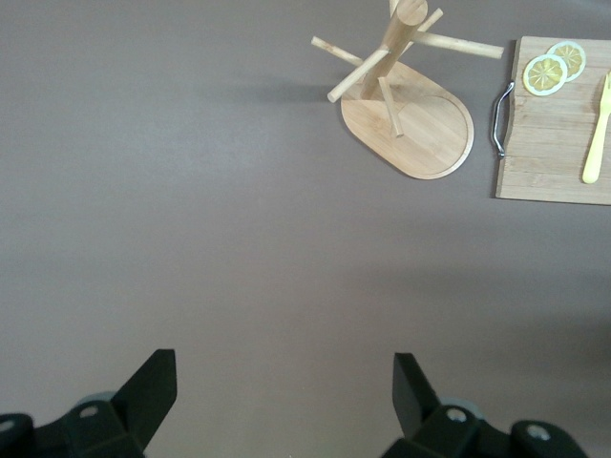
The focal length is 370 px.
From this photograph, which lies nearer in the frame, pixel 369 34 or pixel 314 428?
pixel 369 34

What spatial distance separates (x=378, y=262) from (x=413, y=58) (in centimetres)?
32.2

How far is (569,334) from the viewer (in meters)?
0.62

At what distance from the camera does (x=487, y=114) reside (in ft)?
1.87

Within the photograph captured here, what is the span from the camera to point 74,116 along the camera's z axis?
1.921ft

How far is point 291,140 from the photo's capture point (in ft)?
1.91

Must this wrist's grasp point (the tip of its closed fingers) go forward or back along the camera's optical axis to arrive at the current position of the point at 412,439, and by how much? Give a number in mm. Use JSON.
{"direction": "back", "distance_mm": 74}

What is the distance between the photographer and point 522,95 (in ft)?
1.81

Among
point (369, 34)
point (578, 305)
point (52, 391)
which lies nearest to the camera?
point (369, 34)

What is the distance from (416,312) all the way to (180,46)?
56.8 cm

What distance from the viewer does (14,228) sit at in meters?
0.61

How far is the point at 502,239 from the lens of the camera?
597mm

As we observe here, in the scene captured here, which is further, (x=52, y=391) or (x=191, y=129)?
(x=52, y=391)

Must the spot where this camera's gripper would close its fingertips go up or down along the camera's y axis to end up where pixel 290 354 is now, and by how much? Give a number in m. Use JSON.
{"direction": "down", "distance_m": 0.146}

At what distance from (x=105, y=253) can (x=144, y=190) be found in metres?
0.13

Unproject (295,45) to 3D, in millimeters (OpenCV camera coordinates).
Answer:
(-20, -286, 562)

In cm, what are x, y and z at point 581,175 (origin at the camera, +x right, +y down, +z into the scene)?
(42.4, -9.0, 56.9)

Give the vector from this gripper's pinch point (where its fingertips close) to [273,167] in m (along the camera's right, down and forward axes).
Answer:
(-0.045, -0.167, 0.425)

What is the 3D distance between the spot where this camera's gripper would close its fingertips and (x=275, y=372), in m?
0.51

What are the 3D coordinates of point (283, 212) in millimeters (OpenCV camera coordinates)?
(-41, -33, 600)

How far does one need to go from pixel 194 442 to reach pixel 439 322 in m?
0.49

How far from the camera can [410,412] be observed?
0.12 m

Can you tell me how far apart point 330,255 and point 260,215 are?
132 millimetres

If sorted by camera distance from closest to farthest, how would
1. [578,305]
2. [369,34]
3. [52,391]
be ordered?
[369,34] → [578,305] → [52,391]

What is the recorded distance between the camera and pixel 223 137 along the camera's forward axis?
23.01 inches

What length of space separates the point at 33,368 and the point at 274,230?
0.50m

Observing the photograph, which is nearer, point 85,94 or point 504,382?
point 85,94
